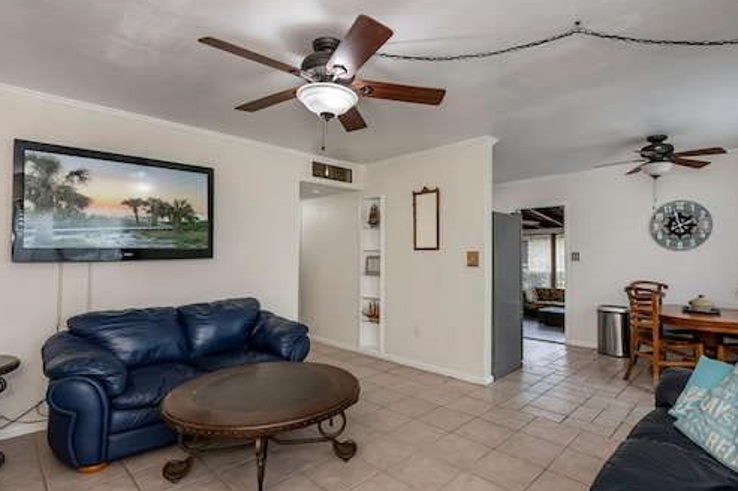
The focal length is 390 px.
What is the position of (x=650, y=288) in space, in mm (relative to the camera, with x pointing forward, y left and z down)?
(5029, -3797, 583)

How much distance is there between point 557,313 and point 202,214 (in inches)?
247

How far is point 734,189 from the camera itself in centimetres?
445

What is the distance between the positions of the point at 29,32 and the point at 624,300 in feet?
21.6

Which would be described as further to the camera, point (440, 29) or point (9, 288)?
point (9, 288)

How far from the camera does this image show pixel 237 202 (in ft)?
13.9

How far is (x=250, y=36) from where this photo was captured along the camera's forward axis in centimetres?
231

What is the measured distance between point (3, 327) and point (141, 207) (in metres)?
1.31

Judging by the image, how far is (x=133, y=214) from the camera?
356 cm

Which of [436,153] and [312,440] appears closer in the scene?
[312,440]

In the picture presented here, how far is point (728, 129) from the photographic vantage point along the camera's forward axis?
380cm

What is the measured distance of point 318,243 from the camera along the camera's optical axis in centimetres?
610

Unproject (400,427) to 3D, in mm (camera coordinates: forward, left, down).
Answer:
(3038, -259, 1459)

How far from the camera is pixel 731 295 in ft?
14.5

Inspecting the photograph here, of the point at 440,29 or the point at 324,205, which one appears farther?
the point at 324,205

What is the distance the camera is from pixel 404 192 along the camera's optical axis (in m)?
4.92

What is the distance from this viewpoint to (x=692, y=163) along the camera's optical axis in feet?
13.4

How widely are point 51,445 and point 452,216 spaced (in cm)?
388

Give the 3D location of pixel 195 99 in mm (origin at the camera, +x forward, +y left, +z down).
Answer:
(3247, 1377, -1157)

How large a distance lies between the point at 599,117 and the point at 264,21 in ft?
9.78

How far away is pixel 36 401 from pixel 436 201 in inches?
159

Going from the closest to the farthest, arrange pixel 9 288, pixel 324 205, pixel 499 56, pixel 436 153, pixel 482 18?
pixel 482 18, pixel 499 56, pixel 9 288, pixel 436 153, pixel 324 205

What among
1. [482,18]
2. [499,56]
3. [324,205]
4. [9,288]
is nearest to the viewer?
[482,18]
